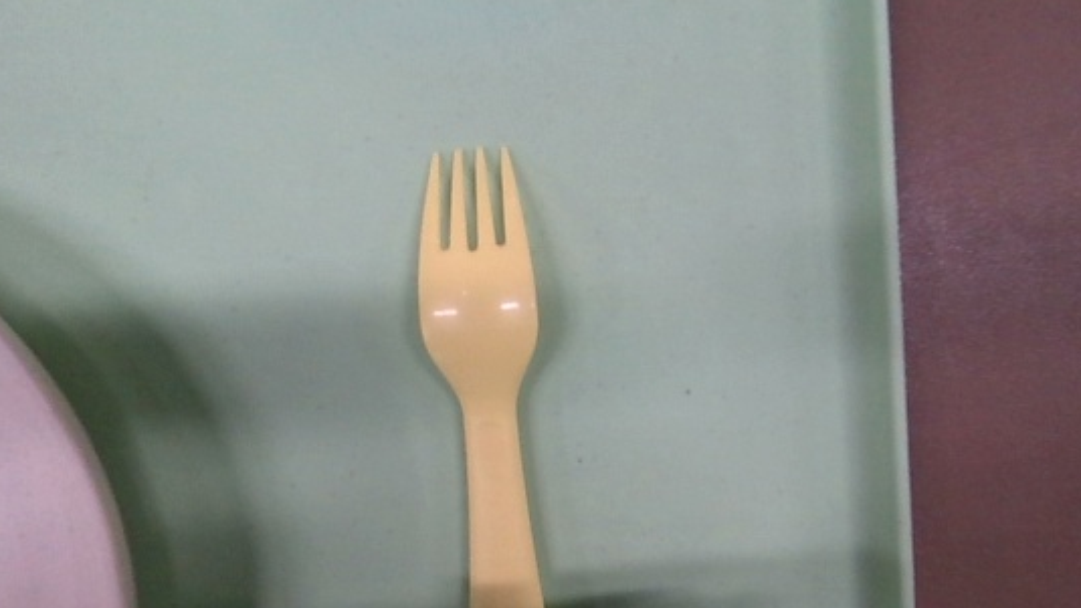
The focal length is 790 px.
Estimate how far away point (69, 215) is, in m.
0.171
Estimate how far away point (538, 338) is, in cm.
16.9
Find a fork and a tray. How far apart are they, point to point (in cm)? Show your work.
Fork: at (479, 316), depth ≈ 16.7 cm
Tray: at (197, 97), depth ≈ 16.8 cm
Offset across the image ≈ 7.8 cm
Depth offset = 16.8 - 16.7 = 0.1 cm
Total distance = √(offset across the image² + depth offset²) = √(7.8² + 0.1²) = 7.8 cm
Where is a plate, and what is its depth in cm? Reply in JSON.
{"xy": [31, 584], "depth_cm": 17.6}
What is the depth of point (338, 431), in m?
0.175
